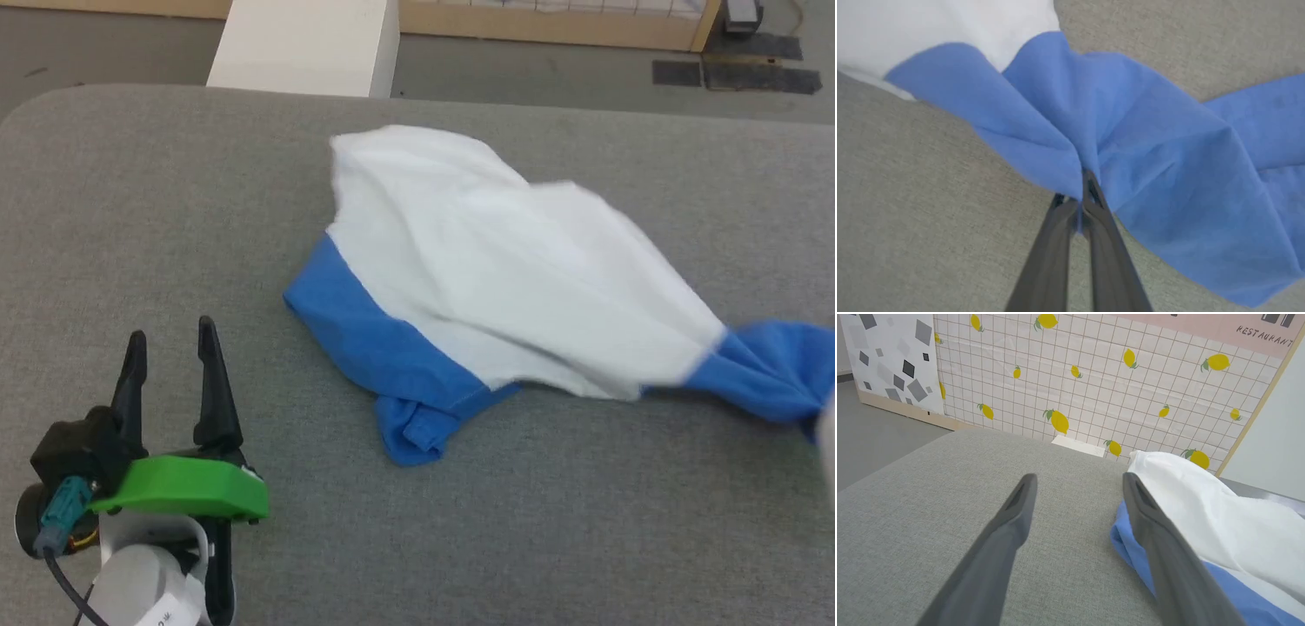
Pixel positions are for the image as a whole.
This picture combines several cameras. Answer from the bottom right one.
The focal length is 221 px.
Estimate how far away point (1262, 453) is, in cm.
99.4
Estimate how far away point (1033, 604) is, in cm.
18.0
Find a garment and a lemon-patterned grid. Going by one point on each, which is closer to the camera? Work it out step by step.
Garment: at (1233, 525), depth ≈ 25.9 cm
Lemon-patterned grid: at (1098, 378), depth ≈ 83.4 cm
Depths: 25.9 < 83.4
Closer: garment
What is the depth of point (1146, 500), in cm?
10.2
